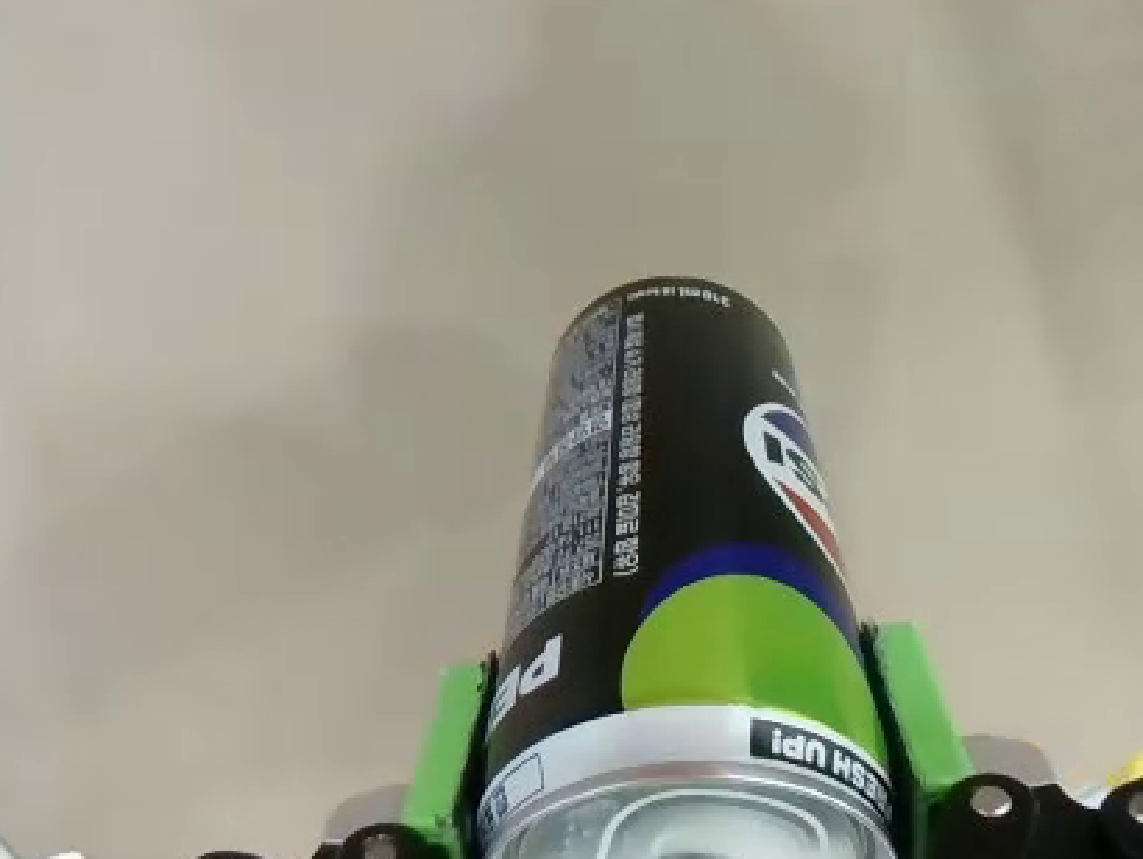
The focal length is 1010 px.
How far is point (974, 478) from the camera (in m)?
0.310
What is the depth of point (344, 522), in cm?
28.5
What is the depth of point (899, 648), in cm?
13.0
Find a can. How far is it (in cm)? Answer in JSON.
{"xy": [684, 810], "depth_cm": 10.2}
